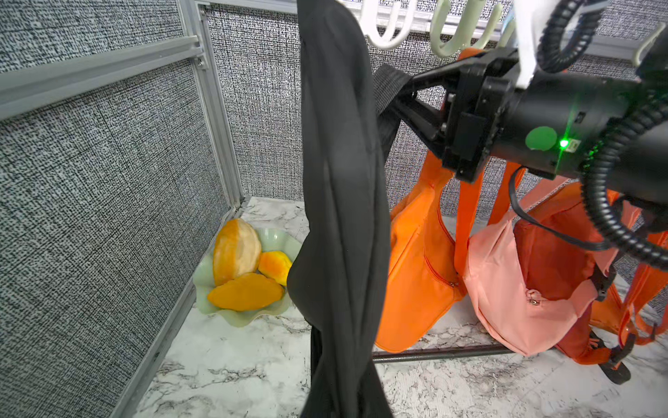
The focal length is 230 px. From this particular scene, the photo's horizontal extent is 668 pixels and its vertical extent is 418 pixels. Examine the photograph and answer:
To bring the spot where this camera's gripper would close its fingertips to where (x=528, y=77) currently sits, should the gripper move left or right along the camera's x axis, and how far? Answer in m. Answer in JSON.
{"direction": "right", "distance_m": 0.105}

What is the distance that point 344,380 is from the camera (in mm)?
64

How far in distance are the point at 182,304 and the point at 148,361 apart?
0.137 meters

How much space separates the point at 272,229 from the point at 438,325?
16.53 inches

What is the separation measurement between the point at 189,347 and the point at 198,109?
1.596 feet

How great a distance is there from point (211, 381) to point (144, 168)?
14.60 inches

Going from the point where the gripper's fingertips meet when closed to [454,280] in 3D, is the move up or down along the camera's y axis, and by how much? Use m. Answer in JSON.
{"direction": "down", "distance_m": 0.067}

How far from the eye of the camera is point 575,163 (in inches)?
5.42

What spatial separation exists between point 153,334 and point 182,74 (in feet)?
1.681

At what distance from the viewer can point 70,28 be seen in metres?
0.299

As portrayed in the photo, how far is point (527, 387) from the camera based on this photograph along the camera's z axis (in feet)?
1.394

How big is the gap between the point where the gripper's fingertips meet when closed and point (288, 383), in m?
0.381

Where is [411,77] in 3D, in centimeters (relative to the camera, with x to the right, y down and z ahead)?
(5.6, -10.2, 18.8)

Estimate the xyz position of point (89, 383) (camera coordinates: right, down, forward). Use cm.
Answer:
(-39.5, 24.8, 36.4)

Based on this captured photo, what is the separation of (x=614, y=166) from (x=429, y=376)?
421 mm

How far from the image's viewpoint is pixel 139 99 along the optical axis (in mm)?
405

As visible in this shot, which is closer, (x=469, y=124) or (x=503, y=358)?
(x=469, y=124)

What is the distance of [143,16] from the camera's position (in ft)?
1.308

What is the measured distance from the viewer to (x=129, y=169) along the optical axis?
0.403 m

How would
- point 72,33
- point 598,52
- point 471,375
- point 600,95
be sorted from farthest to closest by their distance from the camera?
point 598,52, point 471,375, point 72,33, point 600,95

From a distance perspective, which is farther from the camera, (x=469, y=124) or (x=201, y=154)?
(x=201, y=154)

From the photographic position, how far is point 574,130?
5.14 inches

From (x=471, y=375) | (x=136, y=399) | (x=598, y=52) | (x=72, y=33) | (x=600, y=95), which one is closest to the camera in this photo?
(x=600, y=95)

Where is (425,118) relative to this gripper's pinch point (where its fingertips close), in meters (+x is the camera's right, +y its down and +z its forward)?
(0.066, -0.120, 0.088)

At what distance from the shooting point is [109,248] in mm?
381

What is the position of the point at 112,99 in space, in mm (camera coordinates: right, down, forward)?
(-355, -165, 360)

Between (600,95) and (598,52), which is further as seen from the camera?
(598,52)
